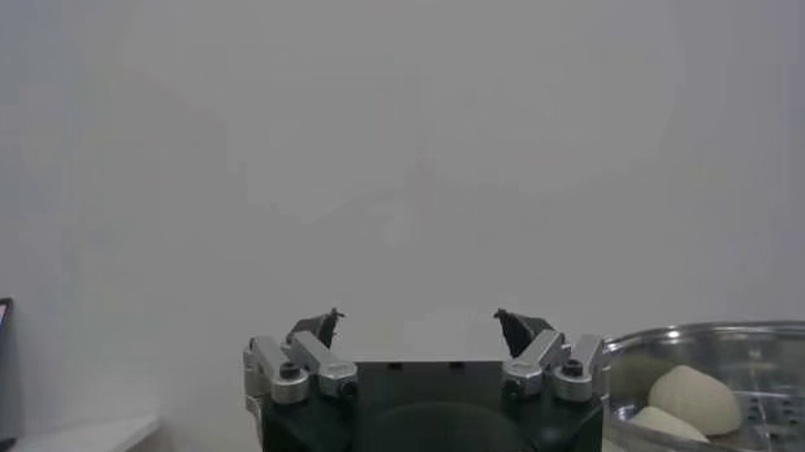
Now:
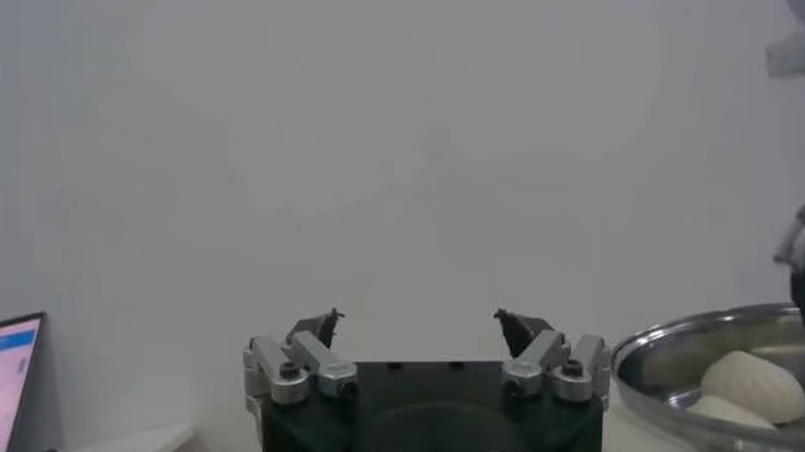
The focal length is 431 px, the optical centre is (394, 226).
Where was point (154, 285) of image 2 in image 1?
[126, 276]
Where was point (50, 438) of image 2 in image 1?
[9, 426]
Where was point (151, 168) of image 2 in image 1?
[129, 159]
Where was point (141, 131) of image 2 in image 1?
[120, 122]
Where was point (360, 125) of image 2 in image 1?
[341, 128]
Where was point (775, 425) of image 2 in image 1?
[708, 437]
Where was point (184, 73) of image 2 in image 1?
[167, 66]
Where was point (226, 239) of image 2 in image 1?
[202, 234]
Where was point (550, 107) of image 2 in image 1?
[526, 122]
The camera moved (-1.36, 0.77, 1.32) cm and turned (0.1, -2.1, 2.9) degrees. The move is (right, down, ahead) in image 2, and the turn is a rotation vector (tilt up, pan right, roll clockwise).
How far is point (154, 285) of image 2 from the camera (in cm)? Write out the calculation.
In image 1: (126, 276)
Lens distortion: small
Without the rotation = (126, 276) rotated by (-0.1, 2.1, -2.9) degrees = (150, 288)
Parallax in x = 150 - 154 = -4 px, too small to triangulate
Depth ≈ 69.1 cm
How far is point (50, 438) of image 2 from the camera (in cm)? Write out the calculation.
In image 1: (9, 426)
Lens distortion: small
Without the rotation = (9, 426) rotated by (-0.1, 2.1, -2.9) degrees = (46, 439)
Parallax in x = 46 - 50 = -4 px, too small to triangulate
Depth ≈ 71.1 cm
